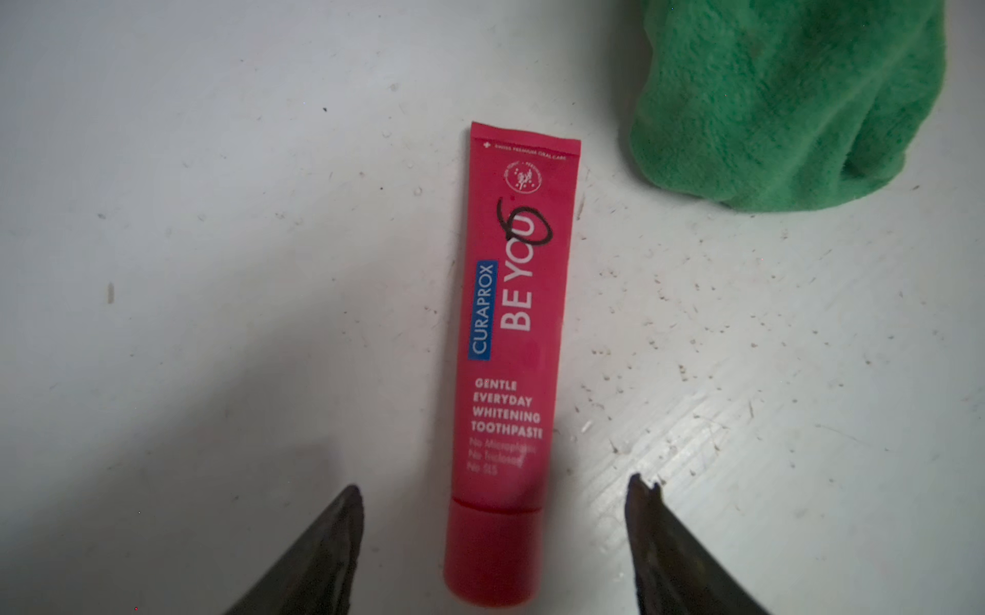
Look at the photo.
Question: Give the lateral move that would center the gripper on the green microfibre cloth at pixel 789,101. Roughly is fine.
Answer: Right 8 cm

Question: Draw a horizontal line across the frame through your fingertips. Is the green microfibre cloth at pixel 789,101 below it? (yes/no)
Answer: No

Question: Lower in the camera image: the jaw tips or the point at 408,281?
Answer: The jaw tips

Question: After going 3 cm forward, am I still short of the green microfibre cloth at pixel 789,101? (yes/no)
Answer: Yes

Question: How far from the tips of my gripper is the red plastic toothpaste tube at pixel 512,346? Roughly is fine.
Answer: About 4 cm

